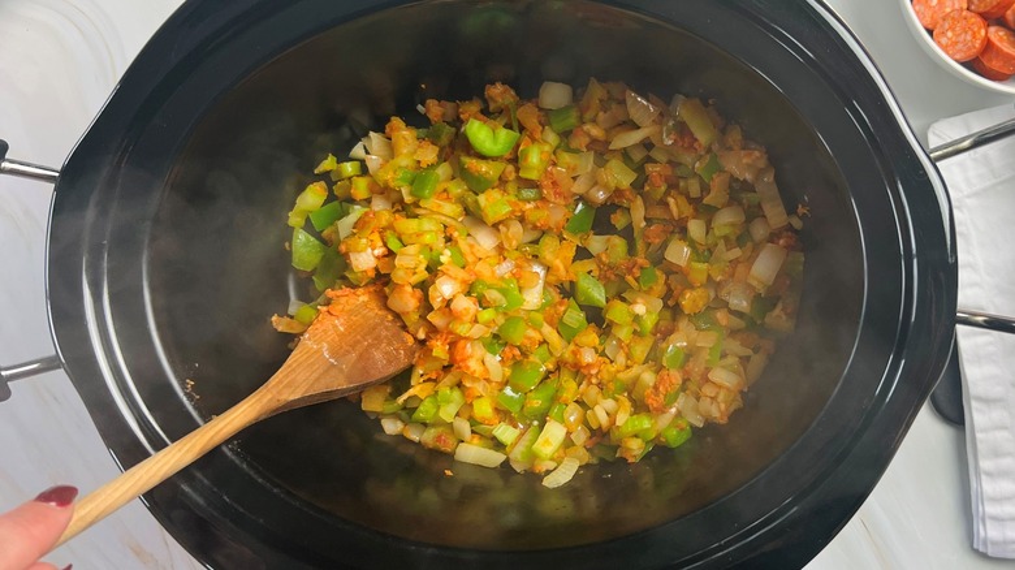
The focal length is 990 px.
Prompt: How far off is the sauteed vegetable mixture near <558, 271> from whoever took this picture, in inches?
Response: 18.1 in

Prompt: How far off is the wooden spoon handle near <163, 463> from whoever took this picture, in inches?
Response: 13.8 in

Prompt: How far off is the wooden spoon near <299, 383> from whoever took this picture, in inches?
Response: 15.8 in

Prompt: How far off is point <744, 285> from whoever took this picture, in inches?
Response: 17.7 in

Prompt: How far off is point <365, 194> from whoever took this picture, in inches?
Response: 18.2 in

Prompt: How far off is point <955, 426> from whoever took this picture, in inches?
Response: 18.2 in

